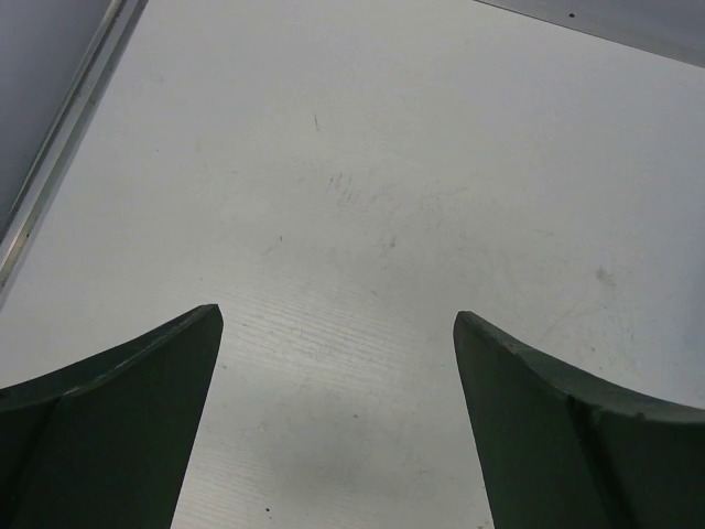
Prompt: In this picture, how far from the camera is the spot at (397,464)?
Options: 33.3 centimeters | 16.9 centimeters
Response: 33.3 centimeters

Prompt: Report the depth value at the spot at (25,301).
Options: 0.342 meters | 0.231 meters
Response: 0.342 meters

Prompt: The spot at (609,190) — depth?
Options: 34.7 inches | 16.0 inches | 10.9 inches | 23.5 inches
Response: 16.0 inches

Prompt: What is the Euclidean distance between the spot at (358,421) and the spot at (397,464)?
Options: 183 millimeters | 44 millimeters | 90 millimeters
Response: 44 millimeters

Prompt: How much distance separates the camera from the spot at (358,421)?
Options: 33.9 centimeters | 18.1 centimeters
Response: 33.9 centimeters

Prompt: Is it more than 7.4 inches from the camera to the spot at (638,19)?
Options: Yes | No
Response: Yes

